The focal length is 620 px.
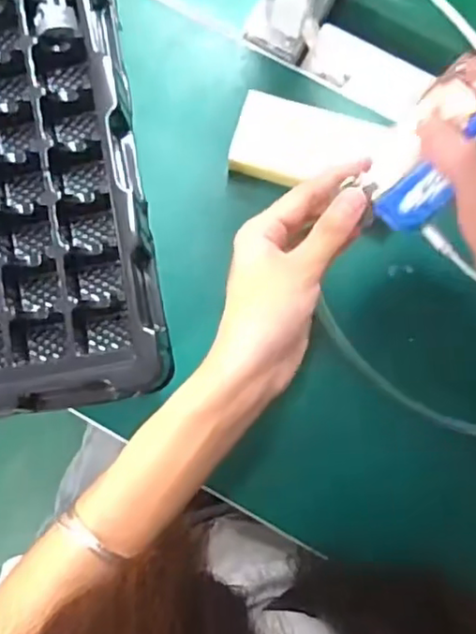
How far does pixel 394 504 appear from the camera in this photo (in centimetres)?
44.1

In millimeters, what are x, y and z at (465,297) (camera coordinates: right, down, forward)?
(154, -12, 445)

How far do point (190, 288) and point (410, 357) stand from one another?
6.55 inches

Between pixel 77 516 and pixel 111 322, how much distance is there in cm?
11.7

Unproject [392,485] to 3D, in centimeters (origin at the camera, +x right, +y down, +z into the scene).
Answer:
(10.5, 11.9, 44.1)

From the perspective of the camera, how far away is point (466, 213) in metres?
0.327

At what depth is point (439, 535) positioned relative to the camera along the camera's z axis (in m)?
0.436

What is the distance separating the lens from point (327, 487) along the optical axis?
445mm

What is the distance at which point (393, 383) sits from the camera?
0.437m

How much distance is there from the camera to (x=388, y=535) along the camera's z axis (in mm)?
441

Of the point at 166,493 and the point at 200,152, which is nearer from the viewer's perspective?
the point at 166,493

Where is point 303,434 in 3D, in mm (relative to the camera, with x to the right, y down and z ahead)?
(44, 85, 445)

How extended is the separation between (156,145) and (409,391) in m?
0.255

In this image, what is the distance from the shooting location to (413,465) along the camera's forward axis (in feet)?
1.437

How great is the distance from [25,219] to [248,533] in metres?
0.299

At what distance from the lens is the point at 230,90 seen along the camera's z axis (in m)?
0.467

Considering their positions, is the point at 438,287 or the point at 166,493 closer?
the point at 166,493

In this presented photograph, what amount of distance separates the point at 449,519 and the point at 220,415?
0.203 m

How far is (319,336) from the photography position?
0.443 meters

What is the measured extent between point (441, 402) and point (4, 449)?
40.41 inches
